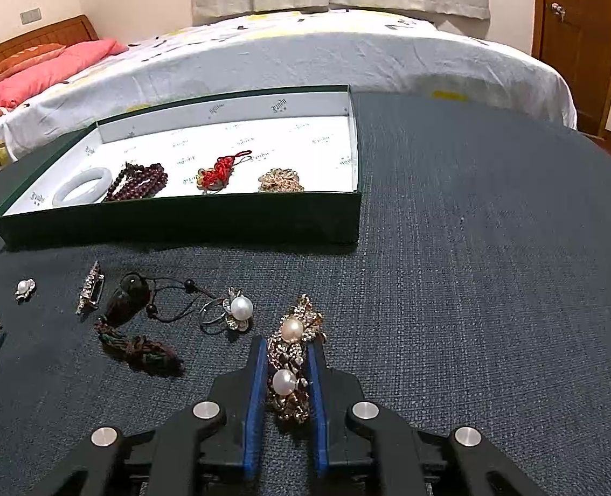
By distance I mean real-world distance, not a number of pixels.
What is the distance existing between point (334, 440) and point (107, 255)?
0.637 feet

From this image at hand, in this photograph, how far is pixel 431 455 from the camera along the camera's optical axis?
0.06 metres

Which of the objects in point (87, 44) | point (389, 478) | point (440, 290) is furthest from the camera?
point (87, 44)

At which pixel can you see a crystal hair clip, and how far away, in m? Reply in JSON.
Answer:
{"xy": [90, 290], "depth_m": 0.168}

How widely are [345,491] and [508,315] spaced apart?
4.59 inches

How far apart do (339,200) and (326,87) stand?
0.21 m

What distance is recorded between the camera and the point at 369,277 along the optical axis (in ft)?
0.57

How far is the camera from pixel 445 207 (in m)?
0.22

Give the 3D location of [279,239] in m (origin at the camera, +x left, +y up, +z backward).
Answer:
(0.015, 0.005, -0.191)

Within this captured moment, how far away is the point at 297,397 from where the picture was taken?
112 mm

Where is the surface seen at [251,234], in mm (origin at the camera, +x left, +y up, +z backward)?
(31, 8, -190)

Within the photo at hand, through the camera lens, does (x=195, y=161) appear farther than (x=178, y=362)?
Yes

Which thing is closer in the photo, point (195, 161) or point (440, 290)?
point (440, 290)

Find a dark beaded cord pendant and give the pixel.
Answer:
(124,302)

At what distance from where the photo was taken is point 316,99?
0.33 metres

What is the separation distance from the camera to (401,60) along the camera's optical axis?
471 mm

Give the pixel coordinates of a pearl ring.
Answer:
[233,314]

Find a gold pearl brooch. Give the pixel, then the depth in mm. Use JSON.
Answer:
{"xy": [290, 360], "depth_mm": 117}

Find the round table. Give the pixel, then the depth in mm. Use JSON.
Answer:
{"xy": [502, 295], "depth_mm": 156}

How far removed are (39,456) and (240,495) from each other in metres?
0.11

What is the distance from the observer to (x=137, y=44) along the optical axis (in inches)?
61.61

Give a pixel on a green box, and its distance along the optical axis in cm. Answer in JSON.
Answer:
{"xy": [179, 228], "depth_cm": 19.1}

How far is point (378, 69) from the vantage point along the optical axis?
0.48 meters
